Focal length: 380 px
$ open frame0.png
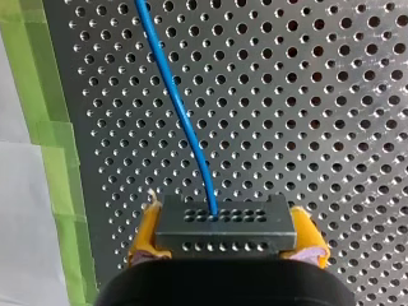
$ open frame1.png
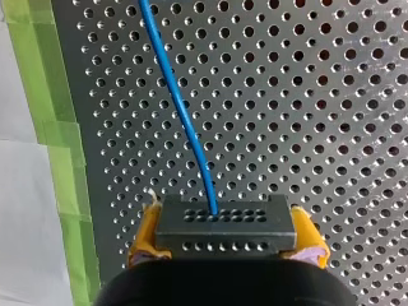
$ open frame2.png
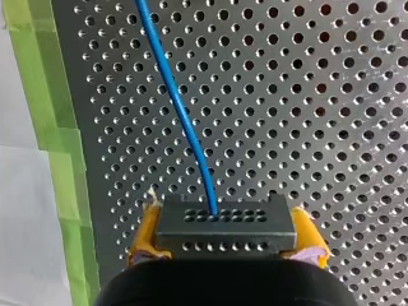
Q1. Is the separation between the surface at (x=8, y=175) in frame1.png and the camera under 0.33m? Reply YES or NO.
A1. NO

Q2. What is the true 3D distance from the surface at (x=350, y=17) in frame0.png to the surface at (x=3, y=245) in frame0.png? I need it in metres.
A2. 0.466m

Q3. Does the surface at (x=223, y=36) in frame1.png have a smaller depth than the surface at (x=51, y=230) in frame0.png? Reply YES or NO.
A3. YES

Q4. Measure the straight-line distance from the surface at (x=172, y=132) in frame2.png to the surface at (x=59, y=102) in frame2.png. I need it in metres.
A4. 0.118m

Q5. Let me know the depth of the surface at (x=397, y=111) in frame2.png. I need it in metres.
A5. 0.312m

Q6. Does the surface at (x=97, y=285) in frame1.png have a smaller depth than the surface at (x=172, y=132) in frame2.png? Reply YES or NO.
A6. NO

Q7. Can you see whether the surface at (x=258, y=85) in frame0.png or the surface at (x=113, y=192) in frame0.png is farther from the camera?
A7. the surface at (x=113, y=192) in frame0.png

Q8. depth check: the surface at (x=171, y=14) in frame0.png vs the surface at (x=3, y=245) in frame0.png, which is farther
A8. the surface at (x=3, y=245) in frame0.png

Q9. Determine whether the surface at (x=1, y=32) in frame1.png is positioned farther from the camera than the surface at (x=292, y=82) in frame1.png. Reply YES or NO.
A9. YES

